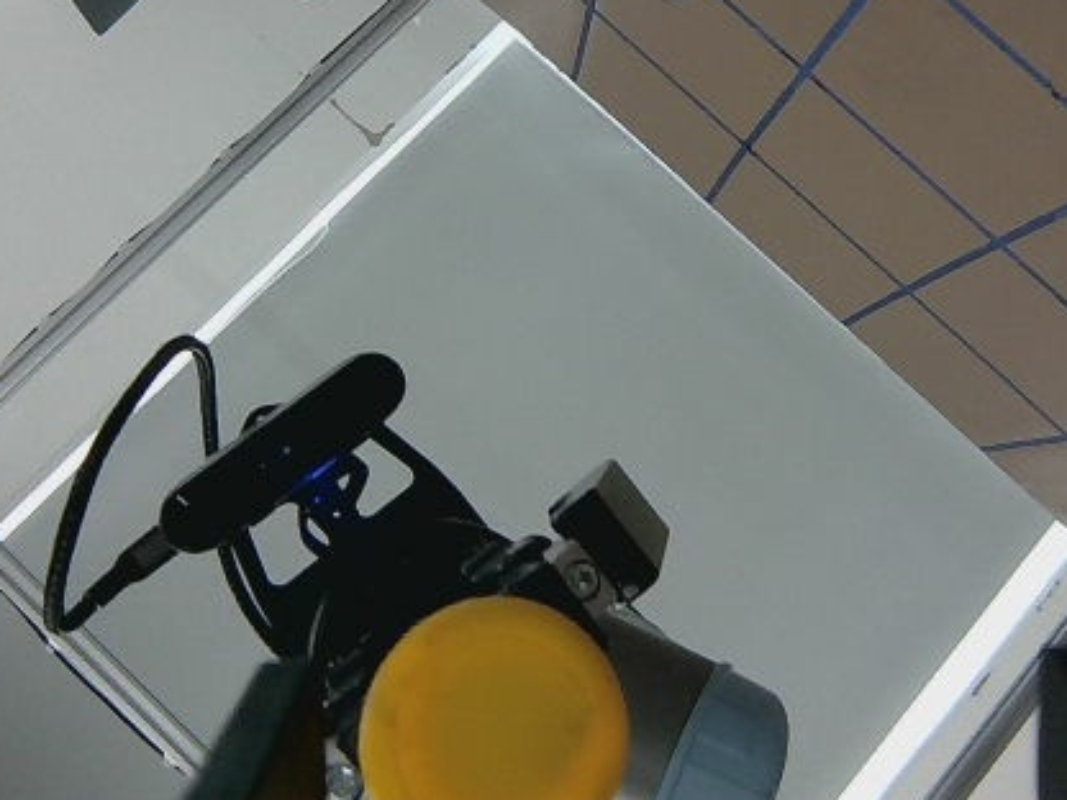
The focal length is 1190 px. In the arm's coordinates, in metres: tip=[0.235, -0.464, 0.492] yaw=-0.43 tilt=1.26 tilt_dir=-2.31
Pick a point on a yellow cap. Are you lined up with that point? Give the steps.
Yellow cap: at (488, 732)
Where the gripper would land if lowered vertically: above the picture
Error right in the picture ~ -0.016 m
Error up in the picture ~ -0.035 m
Picture right, in the arm's axes = (cos(yaw), sin(yaw)) = (cos(-0.43), sin(-0.43)) = (0.909, -0.417)
Picture up, in the arm's axes = (-sin(yaw), cos(yaw)) = (0.417, 0.909)
Move = error right * picture right + error up * picture up = -0.016 * (0.909, -0.417) + (-0.035) * (0.417, 0.909) = (-0.029, -0.025) m
Target = tip + move = (0.235, -0.464) + (-0.029, -0.025) = (0.206, -0.489) m
Length of the move = sqrt((-0.029)**2 + (-0.025)**2) = 0.038 m
Lined up (within 0.02 m)? 0.038 >= 0.02, so no
